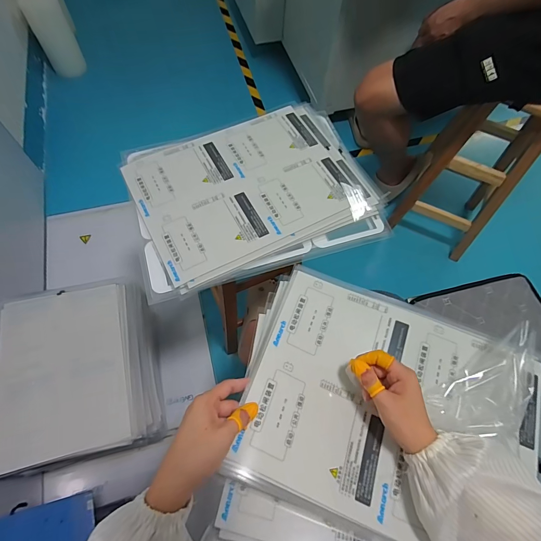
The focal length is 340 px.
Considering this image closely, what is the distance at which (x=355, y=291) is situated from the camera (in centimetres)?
52.7

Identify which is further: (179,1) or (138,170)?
(179,1)

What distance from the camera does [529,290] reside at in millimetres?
724

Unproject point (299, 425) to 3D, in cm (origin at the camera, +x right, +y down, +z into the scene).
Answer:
(3.5, 18.9, 41.3)

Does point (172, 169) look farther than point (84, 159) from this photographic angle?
No

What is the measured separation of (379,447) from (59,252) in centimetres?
137.5

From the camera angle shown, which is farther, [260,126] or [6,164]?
[6,164]

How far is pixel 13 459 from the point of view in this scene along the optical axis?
77.2cm

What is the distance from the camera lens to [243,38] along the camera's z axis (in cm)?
185.5

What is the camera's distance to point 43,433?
816 millimetres

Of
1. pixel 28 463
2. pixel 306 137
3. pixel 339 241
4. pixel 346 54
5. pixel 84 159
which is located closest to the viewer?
pixel 339 241

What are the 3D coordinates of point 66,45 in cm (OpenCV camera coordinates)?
(-103.1, -113.6, 171.2)

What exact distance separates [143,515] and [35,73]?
2.086 m

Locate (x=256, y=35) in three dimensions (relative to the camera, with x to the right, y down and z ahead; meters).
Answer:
(-0.069, -1.170, 1.689)

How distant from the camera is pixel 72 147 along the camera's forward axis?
1.989 meters

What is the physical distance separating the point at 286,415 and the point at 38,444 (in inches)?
28.66

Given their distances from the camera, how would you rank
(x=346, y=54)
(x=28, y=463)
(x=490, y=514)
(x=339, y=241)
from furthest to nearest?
(x=346, y=54) → (x=28, y=463) → (x=339, y=241) → (x=490, y=514)

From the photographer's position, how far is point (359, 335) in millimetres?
492

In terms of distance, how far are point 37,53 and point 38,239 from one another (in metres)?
1.045

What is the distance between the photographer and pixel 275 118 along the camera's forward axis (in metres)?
0.704

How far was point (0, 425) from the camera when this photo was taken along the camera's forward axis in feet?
2.607

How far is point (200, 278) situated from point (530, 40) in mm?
790

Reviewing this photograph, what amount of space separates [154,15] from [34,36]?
82.7cm
